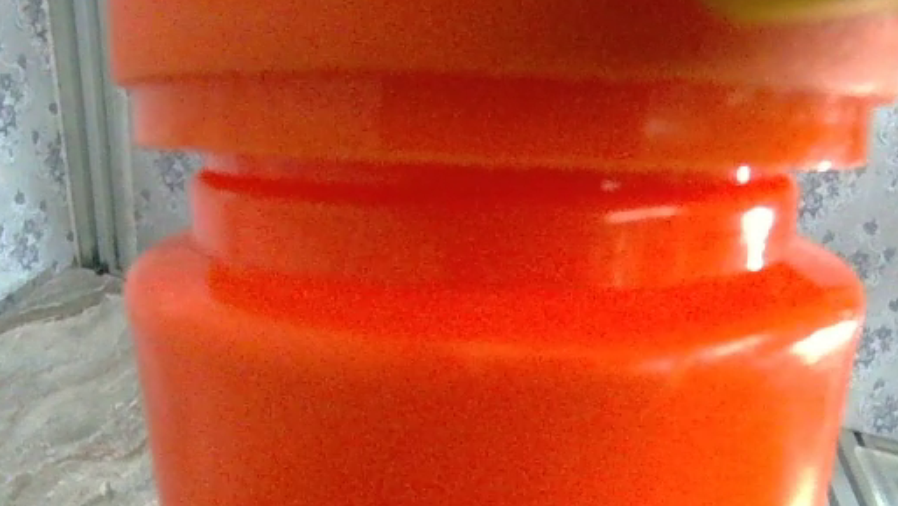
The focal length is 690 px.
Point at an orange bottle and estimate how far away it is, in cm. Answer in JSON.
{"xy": [492, 335], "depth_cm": 4.5}
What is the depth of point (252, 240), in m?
0.051
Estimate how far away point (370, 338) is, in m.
0.045
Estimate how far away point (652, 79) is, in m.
0.042
